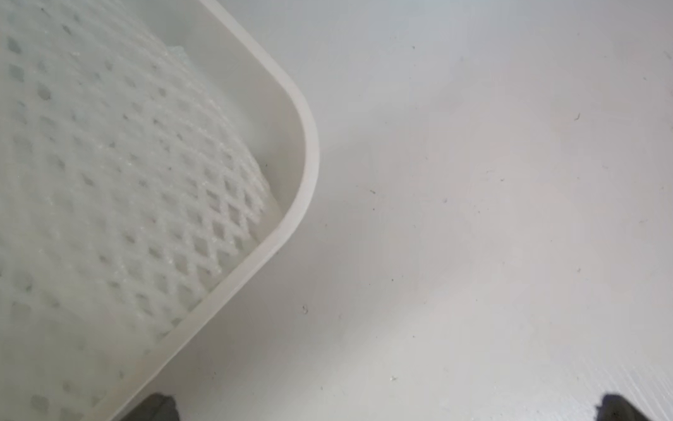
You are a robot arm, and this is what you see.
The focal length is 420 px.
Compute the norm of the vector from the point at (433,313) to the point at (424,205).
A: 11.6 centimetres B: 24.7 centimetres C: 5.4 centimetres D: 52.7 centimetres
C
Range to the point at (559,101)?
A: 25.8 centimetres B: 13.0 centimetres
A
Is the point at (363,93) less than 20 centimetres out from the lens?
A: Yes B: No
B
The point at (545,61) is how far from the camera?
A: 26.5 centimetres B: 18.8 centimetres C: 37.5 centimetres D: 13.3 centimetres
A
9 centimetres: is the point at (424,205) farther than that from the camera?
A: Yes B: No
A
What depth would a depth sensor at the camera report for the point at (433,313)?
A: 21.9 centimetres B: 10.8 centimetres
A
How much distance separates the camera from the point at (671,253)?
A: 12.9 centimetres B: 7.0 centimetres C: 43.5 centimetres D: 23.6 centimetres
D
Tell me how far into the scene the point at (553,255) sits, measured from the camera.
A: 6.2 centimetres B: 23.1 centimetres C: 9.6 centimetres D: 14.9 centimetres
B
